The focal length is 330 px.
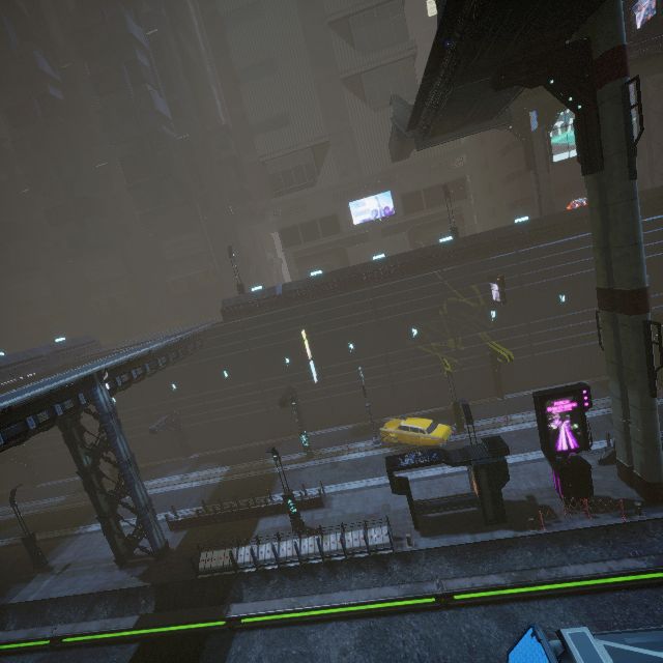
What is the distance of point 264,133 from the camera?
41.2 m

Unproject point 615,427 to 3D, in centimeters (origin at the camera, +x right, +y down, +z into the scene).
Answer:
(1425, 480, 1661)

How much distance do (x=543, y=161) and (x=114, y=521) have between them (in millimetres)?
41132

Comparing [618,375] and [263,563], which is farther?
[263,563]

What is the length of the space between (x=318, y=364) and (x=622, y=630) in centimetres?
2312

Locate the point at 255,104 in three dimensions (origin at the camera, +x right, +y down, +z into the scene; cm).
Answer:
(-927, -2769, 4038)

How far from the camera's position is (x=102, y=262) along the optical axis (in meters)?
45.6

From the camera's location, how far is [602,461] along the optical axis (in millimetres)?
18422

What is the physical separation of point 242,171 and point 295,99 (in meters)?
11.6

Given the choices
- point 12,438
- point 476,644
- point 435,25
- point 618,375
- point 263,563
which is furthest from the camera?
point 435,25

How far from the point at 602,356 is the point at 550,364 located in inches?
161

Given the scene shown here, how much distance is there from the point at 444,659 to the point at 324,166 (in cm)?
4376

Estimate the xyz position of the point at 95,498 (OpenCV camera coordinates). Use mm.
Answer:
(-13819, 9810, 19438)

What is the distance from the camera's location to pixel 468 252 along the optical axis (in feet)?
91.1

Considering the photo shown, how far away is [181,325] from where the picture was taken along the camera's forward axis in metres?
44.4

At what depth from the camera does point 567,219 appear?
2656 cm

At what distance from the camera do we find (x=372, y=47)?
3853cm

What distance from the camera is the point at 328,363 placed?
30.2 m

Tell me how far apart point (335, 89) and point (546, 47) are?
1290 inches

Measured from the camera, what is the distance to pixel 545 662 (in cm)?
730

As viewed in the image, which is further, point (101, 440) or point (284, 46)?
point (284, 46)

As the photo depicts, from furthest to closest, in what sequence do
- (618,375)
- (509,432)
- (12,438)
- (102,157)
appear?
1. (102,157)
2. (509,432)
3. (618,375)
4. (12,438)

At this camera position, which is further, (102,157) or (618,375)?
(102,157)
